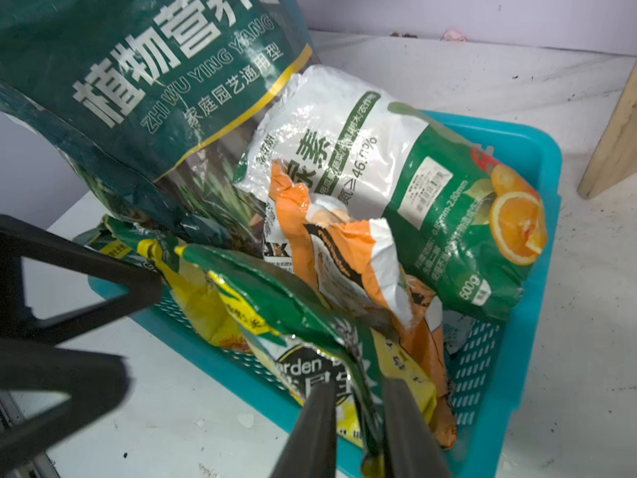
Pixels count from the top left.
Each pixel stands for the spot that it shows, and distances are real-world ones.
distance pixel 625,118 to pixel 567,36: 27 cm
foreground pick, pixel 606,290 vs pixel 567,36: pixel 606,290
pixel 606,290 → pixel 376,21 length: 54 cm
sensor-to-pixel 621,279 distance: 26 cm
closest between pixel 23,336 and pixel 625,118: pixel 23,336
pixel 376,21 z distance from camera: 57 cm
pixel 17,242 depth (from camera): 17 cm
